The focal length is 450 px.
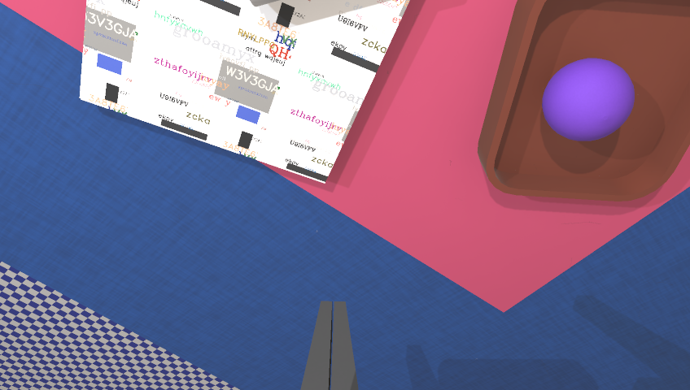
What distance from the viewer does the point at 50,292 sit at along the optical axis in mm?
1589

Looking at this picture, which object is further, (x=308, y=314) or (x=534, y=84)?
(x=308, y=314)

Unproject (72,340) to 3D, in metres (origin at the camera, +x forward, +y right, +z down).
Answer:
(1.747, -1.069, 0.572)

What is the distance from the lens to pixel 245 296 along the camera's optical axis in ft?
1.103

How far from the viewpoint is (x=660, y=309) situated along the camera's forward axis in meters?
0.340

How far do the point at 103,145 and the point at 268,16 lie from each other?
0.131 m

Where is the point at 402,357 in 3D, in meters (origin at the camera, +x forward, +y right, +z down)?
(0.378, 0.049, 0.138)

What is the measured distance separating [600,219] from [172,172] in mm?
274

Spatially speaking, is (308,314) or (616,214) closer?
(616,214)

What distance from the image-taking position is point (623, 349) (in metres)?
0.369

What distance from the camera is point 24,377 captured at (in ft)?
6.207

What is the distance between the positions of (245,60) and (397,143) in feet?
0.315

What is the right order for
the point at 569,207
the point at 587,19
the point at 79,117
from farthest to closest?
the point at 569,207
the point at 79,117
the point at 587,19

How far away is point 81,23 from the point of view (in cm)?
22.2

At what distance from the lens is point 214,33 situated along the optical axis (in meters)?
0.213

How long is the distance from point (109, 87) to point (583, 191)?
0.866ft

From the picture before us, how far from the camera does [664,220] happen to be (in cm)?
29.1
